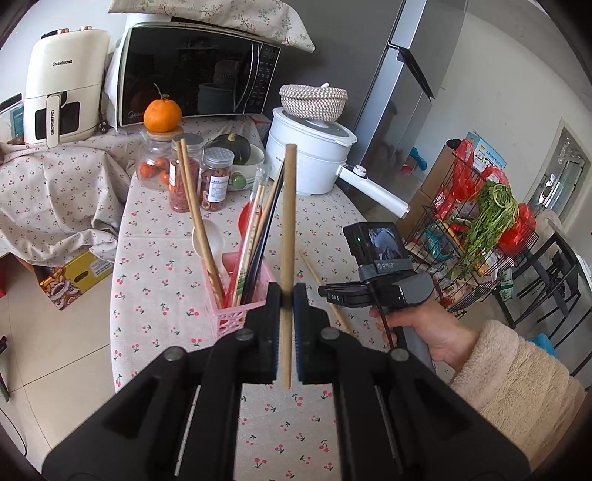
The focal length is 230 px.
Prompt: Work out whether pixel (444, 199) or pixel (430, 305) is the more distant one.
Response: pixel (444, 199)

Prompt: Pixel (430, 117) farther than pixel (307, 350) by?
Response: about 2.021 m

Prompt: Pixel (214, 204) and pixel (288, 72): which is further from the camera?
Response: pixel (288, 72)

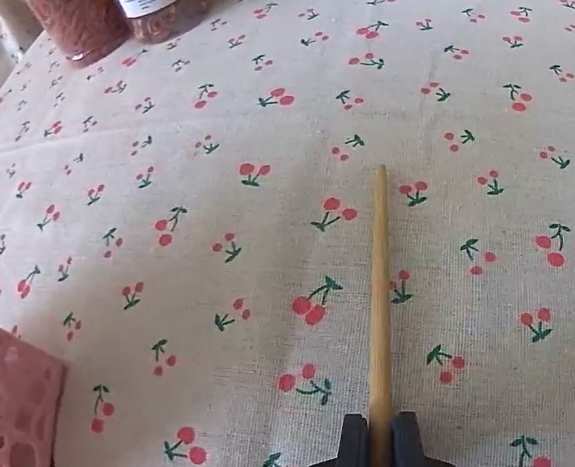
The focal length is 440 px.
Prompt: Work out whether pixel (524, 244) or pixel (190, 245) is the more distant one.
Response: pixel (190, 245)

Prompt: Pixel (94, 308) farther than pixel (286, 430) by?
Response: about 0.045 m

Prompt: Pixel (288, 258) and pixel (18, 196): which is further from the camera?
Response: pixel (18, 196)

